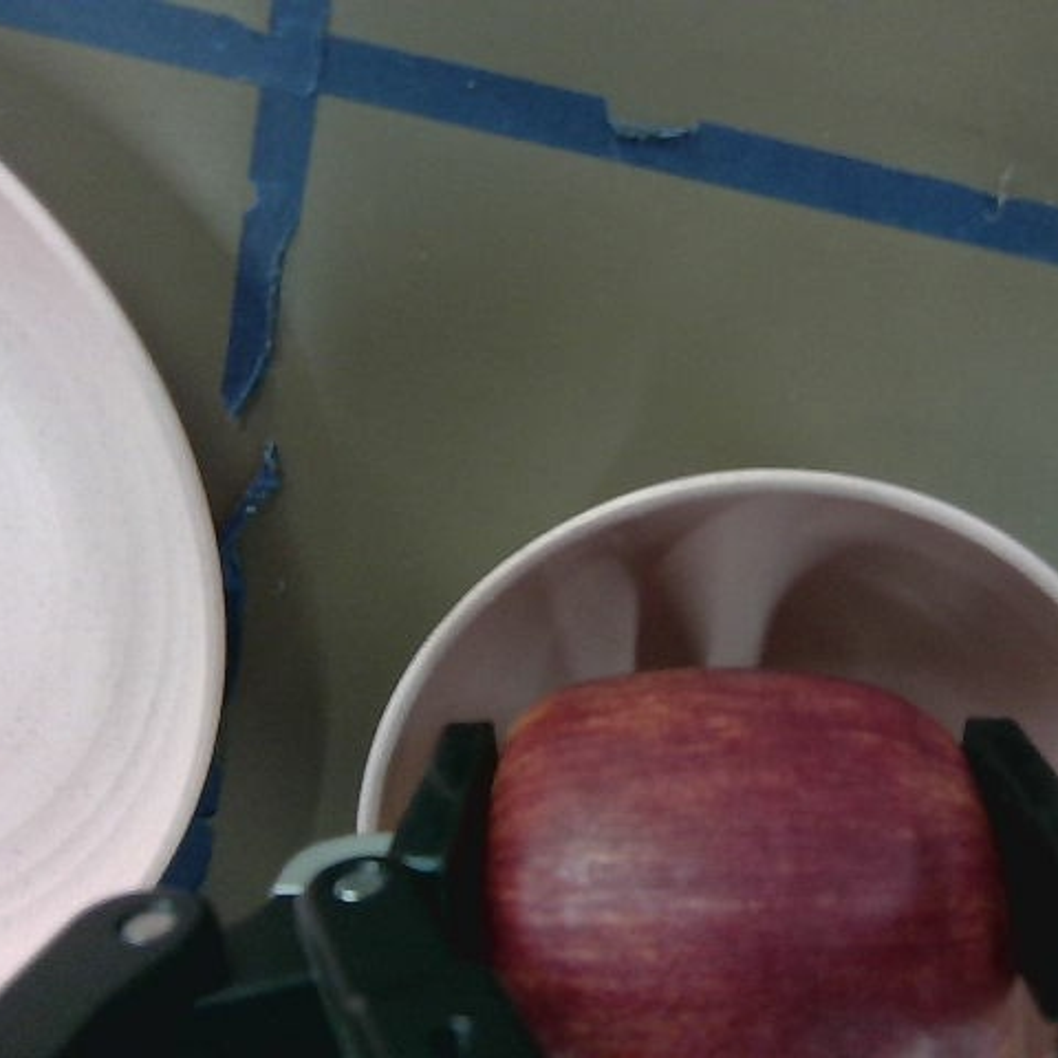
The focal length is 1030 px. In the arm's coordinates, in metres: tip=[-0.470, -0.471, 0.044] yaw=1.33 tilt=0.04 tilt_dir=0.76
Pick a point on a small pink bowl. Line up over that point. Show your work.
Small pink bowl: pixel (856, 554)
Spot straight below the gripper: (727, 775)
Gap right in the picture ≈ 0.027 m
Gap up in the picture ≈ 0.026 m
Picture right, in the arm's axes = (cos(yaw), sin(yaw)) = (cos(1.33), sin(1.33)) = (0.238, 0.971)
Picture up, in the arm's axes = (-sin(yaw), cos(yaw)) = (-0.971, 0.238)
Move = gap right * picture right + gap up * picture up = 0.027 * (0.238, 0.971) + 0.026 * (-0.971, 0.238) = (-0.019, 0.032) m
Goal = tip + move = (-0.470, -0.471) + (-0.019, 0.032) = (-0.489, -0.439) m
Distance to move = sqrt((-0.019)^2 + 0.032^2) = 0.037 m
Already lined up (within 0.02 m)? 0.037 >= 0.02, so no
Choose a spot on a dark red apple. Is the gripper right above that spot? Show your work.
Dark red apple: pixel (735, 847)
Spot straight below the gripper: (727, 775)
Gap right in the picture ≈ -0.002 m
Gap up in the picture ≈ 0.011 m (measured in the arm's xy plane; from this camera angle, the point appears below the landing spot)
Picture right, in the arm's axes = (cos(yaw), sin(yaw)) = (cos(1.33), sin(1.33)) = (0.238, 0.971)
Picture up, in the arm's axes = (-sin(yaw), cos(yaw)) = (-0.971, 0.238)
Move = gap right * picture right + gap up * picture up = -0.002 * (0.238, 0.971) + 0.011 * (-0.971, 0.238) = (-0.011, 0.001) m
Goal = tip + move = (-0.470, -0.471) + (-0.011, 0.001) = (-0.481, -0.470) m
Distance to move = sqrt((-0.011)^2 + 0.001^2) = 0.011 m
Lined up (within 0.02 m)? 0.011 < 0.02, so yes
